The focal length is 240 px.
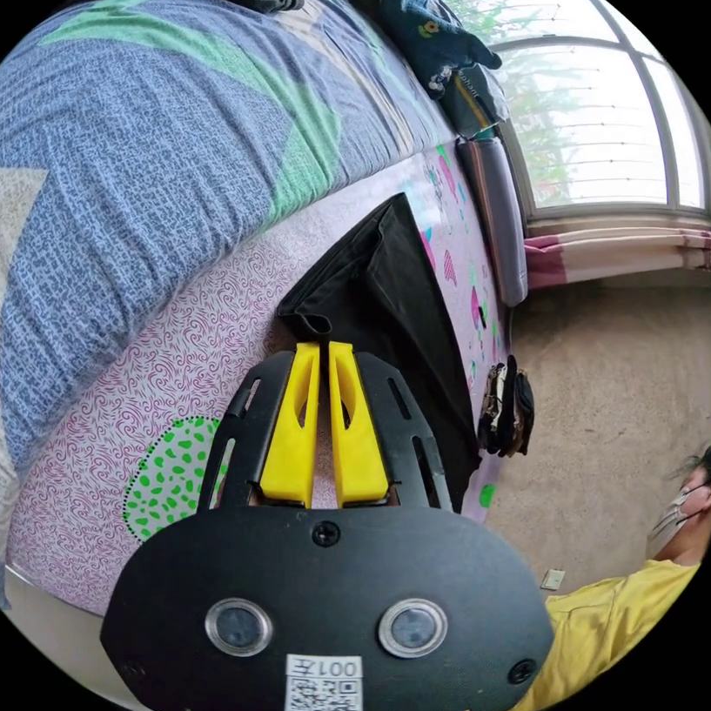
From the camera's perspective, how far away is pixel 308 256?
0.868 ft

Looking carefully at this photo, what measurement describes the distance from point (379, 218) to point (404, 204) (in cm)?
9.8

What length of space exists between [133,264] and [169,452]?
0.475 feet

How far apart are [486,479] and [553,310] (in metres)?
1.401

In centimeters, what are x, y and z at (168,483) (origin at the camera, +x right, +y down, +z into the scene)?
(-14.9, 10.7, 14.7)

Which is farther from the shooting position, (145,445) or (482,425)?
(482,425)

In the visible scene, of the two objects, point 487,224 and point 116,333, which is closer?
point 116,333

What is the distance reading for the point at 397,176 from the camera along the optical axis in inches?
16.92

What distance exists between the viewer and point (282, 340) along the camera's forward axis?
0.788ft

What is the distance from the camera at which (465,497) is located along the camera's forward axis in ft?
3.183

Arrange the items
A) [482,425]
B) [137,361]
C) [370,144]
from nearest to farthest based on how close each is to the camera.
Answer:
[137,361] → [370,144] → [482,425]

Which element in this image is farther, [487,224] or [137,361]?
[487,224]

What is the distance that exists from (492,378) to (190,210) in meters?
1.274

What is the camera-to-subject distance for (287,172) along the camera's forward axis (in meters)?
0.161

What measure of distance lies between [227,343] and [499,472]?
5.037 feet

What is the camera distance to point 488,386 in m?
1.090

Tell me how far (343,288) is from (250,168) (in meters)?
0.182

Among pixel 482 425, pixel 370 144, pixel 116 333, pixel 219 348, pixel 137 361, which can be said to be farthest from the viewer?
pixel 482 425

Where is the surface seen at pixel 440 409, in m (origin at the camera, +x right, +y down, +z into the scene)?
(0.209, 0.132, 0.576)

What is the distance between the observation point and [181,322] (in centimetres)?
16.0

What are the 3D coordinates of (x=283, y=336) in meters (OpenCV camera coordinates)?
(-0.073, -0.019, 0.241)

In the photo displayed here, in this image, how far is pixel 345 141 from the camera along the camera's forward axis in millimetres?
218

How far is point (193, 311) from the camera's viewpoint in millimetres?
168
